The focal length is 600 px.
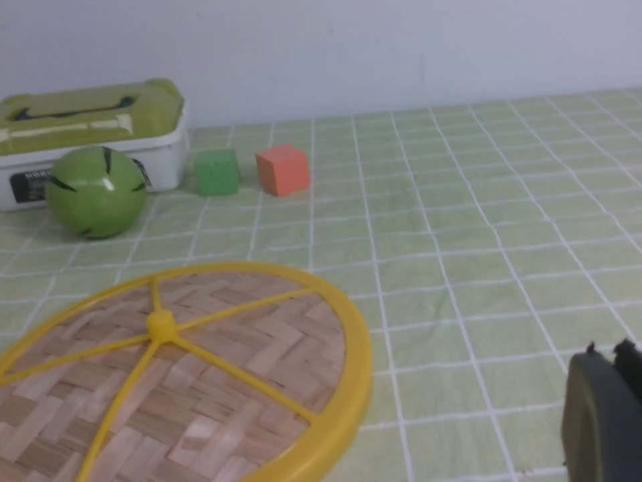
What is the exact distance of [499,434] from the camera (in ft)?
0.98

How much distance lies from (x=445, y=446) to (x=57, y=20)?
0.63m

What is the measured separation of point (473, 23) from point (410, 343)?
468mm

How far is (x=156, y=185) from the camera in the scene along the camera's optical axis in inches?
23.36

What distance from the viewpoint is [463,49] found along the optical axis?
27.95 inches

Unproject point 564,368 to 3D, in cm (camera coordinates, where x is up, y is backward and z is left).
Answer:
(-7.1, -33.2, -13.6)

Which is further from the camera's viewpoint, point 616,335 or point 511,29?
point 511,29

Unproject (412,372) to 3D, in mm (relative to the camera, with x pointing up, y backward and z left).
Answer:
(-75, -345, -52)

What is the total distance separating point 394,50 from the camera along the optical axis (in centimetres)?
71.0

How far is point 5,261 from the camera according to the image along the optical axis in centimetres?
52.4

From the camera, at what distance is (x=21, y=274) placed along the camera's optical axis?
503mm

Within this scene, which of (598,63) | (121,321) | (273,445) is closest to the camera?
(273,445)

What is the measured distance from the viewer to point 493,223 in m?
0.48

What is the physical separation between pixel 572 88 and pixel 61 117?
1.876 ft

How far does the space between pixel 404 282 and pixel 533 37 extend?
0.43m

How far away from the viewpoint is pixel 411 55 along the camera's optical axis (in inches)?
28.08

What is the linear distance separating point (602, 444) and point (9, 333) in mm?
430

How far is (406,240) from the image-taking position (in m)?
0.47

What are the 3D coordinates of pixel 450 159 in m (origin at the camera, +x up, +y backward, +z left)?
(0.081, -0.599, -0.129)

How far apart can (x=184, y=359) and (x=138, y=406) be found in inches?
1.43

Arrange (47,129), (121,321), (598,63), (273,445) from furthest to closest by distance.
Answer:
(598,63) > (47,129) > (121,321) > (273,445)

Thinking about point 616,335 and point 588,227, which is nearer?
point 616,335
